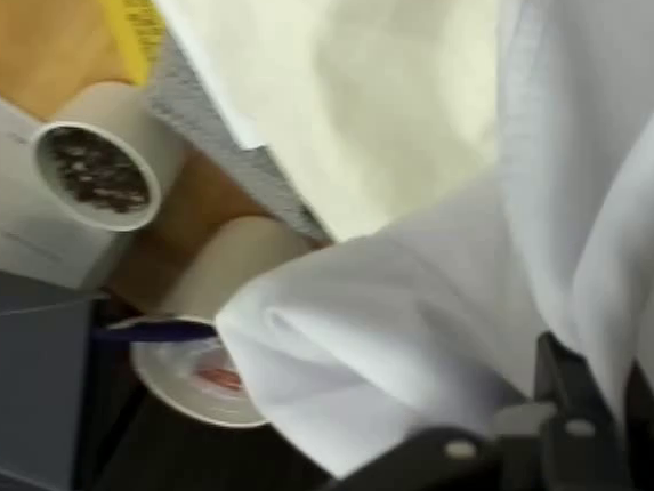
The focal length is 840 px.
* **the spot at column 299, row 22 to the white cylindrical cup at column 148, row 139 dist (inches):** 5
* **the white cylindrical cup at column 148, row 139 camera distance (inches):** 20
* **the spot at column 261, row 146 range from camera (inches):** 19
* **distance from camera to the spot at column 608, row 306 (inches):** 6
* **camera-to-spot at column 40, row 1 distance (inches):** 20
